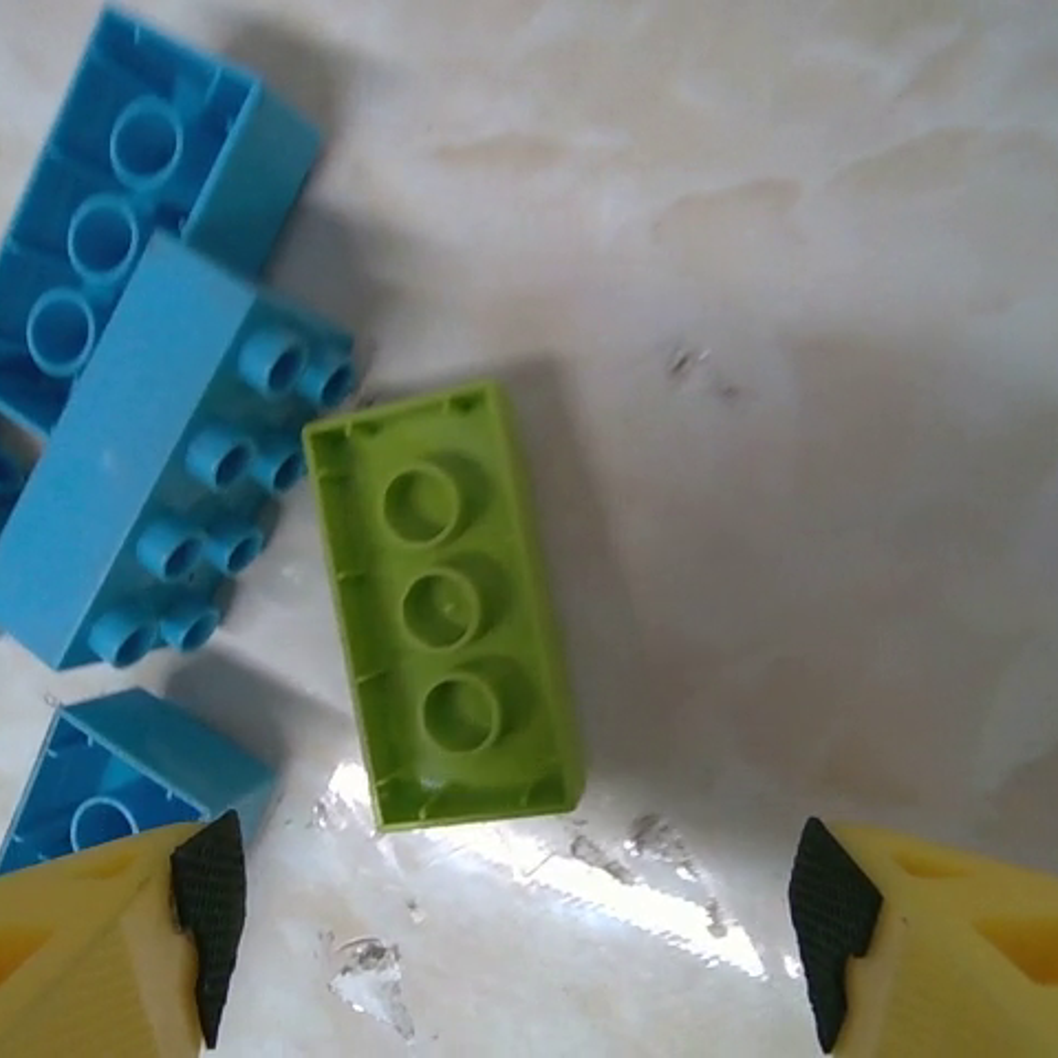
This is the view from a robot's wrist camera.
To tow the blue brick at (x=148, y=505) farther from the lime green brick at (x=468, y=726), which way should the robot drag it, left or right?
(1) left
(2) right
1
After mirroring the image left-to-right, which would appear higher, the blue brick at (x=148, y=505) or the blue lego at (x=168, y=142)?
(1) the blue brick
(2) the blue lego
2
